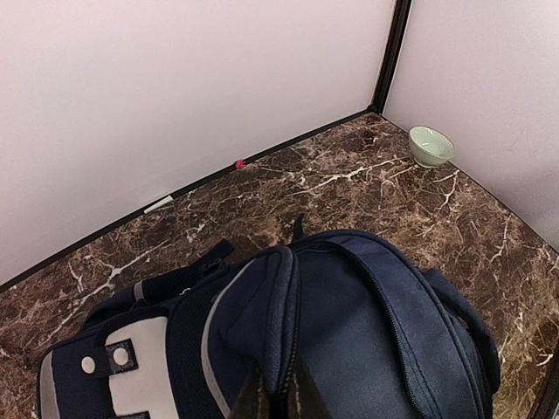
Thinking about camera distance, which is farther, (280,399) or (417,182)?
(417,182)

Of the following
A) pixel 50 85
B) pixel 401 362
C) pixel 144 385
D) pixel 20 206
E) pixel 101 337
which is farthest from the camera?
pixel 20 206

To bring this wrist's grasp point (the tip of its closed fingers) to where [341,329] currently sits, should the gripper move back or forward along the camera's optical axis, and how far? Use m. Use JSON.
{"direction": "forward", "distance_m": 0.088}

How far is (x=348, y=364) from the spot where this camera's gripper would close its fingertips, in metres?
0.099

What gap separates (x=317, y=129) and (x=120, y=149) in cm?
45.9

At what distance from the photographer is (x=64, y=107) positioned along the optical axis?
333 mm

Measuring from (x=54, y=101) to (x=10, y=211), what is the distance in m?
0.195

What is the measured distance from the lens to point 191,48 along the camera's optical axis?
0.407 m

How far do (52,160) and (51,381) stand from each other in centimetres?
31.1

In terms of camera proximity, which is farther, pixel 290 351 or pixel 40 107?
pixel 40 107

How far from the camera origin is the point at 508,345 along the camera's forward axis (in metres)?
0.354

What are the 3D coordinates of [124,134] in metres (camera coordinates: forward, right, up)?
(0.427, -0.234, 0.120)

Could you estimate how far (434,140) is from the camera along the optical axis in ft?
2.090

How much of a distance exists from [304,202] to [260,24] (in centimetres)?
33.0

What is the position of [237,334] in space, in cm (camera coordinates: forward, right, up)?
(14.0, -1.7, -6.2)

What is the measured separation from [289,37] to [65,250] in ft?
1.888

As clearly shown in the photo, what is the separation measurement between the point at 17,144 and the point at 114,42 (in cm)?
20.0

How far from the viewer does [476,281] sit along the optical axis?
439 millimetres

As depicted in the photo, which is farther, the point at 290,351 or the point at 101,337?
the point at 101,337

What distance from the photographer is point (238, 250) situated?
471 millimetres

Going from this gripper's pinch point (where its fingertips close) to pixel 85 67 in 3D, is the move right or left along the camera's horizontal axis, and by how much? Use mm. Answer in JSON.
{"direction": "left", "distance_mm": 255}

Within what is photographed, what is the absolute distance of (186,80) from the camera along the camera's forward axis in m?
0.439

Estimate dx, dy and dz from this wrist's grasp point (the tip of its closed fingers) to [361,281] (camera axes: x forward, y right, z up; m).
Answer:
(0.106, 0.059, 0.005)

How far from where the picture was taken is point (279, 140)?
0.680 metres

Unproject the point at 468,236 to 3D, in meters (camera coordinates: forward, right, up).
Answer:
(0.507, 0.392, -0.051)

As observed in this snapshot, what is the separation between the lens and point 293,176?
59.1cm

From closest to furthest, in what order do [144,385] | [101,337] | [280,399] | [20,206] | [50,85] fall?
[280,399] → [144,385] → [101,337] → [50,85] → [20,206]
